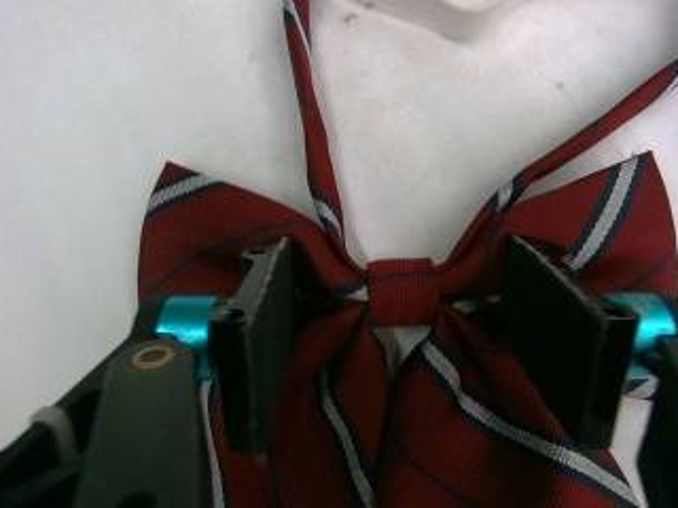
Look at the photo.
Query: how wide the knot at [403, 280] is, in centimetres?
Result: Approximately 1.4 cm.
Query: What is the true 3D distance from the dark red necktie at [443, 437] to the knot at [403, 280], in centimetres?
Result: That's roughly 3.1 cm.
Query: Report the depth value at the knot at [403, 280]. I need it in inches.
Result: The depth is 3.6 in.
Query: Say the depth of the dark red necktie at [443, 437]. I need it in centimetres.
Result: I'd estimate 8.7 cm.
